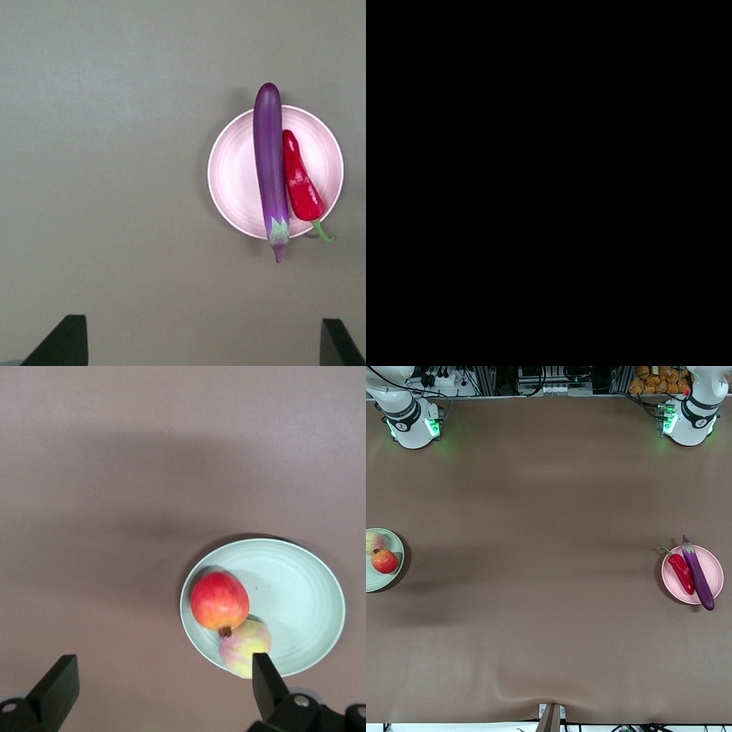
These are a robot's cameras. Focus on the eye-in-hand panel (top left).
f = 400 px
Query: I'm checking: the pink plate at (234, 172) further than 0.3 meters from the camera?
Result: yes
Query: Checking: how far is the surface at (272, 294) from my camera right now?
Result: It's about 0.616 meters away.
Query: From the camera's point of view, is the surface at (344, 9) or the surface at (4, 309) farther away?
Result: The more distant is the surface at (4, 309).
Query: I want to know how far the surface at (350, 300) is from the camera.
Result: About 0.603 meters.
Query: How far back from the lens is the surface at (174, 199)?
Result: Somewhere near 0.613 meters.
Query: Can you estimate how far the pink plate at (234, 172) is from the surface at (4, 309)?
Result: Estimated: 0.430 meters.
Query: What's the depth of the surface at (321, 60) in this frame?
Result: That's 0.563 meters.
Query: Work out how far the surface at (230, 38) is from the camera's viewpoint.
Result: The depth is 0.573 meters.
